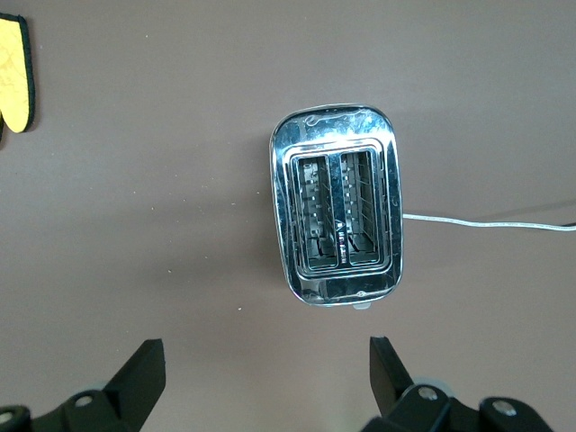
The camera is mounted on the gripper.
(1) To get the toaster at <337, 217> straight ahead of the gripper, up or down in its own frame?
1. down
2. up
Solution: 2
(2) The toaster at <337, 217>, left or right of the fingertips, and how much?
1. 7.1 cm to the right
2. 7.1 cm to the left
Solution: 1
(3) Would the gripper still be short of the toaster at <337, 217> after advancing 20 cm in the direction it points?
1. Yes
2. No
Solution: 1
